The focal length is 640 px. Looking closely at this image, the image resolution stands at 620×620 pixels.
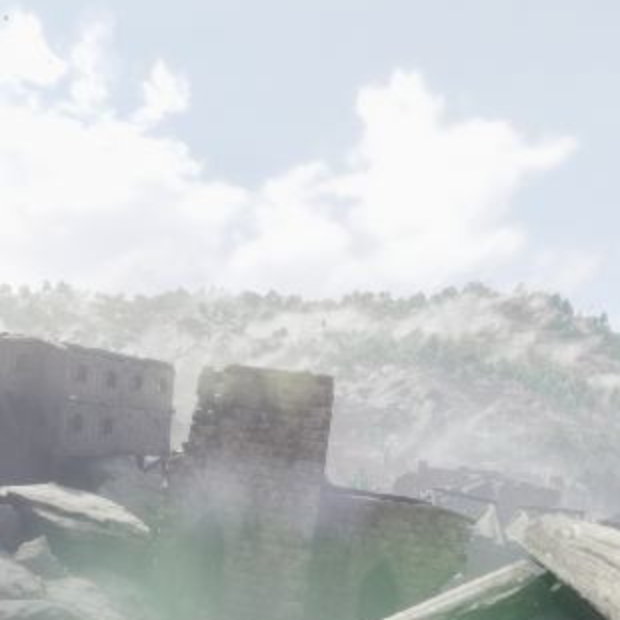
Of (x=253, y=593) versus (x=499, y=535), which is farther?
(x=499, y=535)

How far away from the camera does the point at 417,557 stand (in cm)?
2400

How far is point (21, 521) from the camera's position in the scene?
75.5 ft

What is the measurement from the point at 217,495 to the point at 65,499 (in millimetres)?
6303

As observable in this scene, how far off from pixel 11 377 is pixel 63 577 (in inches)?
634

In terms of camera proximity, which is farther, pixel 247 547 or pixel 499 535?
pixel 499 535

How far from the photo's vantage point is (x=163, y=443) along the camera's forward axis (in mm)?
40080

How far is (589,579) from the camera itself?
10.0 feet

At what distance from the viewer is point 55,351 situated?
34.0 metres

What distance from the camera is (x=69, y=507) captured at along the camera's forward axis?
23.2 metres

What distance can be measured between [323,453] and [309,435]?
0.86m

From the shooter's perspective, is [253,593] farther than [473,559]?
No

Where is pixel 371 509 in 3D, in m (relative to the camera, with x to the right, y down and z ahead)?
(2.36, 8.00, 24.41)

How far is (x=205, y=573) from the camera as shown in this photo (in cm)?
2829

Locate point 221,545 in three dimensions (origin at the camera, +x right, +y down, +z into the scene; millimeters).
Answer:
(-4232, 11273, 28535)

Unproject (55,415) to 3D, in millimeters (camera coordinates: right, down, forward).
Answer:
(-13724, 5815, 32808)

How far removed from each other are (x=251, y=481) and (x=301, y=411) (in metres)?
3.31

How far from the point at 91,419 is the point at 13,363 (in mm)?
5111

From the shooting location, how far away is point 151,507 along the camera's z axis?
92.0ft

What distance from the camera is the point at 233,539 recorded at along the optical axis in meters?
23.3

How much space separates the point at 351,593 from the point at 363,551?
5.62 feet

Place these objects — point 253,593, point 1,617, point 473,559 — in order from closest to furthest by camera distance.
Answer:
point 1,617
point 253,593
point 473,559

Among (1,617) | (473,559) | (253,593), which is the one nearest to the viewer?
(1,617)
